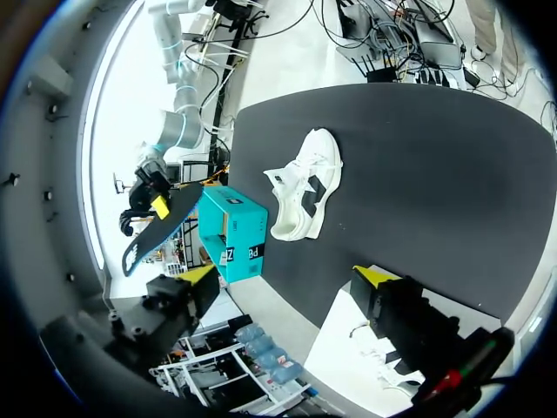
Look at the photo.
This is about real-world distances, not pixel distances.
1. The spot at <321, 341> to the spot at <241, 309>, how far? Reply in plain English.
The direct distance between the spot at <321, 341> and the spot at <241, 309> works out to 3133 mm.
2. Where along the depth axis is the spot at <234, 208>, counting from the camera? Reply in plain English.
Along the camera's viewing axis, the spot at <234, 208> is 616 mm out.
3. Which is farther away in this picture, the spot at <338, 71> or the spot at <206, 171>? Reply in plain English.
Of the pair the spot at <338, 71> and the spot at <206, 171>, the one farther out is the spot at <206, 171>.
